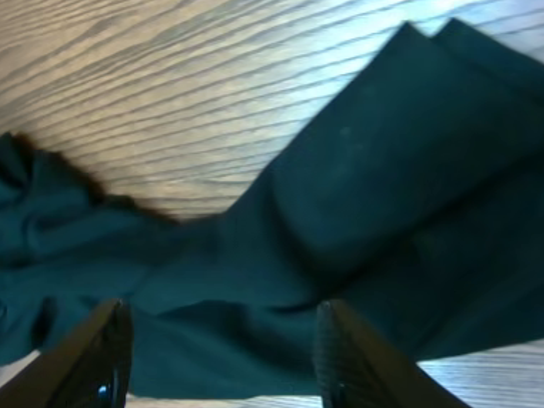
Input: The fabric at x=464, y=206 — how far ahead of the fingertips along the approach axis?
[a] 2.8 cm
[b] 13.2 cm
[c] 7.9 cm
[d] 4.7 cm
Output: b
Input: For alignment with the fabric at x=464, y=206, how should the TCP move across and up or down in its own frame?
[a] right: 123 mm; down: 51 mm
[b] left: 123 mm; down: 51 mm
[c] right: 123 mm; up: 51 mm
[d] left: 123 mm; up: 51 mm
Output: a
